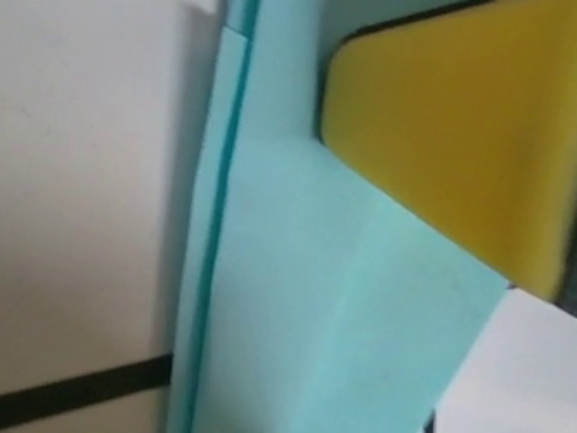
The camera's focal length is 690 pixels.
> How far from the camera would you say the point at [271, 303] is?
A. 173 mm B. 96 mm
B
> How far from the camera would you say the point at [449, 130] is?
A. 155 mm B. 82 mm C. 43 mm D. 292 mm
B
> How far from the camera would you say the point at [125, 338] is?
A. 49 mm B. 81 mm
B
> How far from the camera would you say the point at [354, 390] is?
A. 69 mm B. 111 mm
B
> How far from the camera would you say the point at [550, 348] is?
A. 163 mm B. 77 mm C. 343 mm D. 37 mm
A
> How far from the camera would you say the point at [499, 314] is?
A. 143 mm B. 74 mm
A
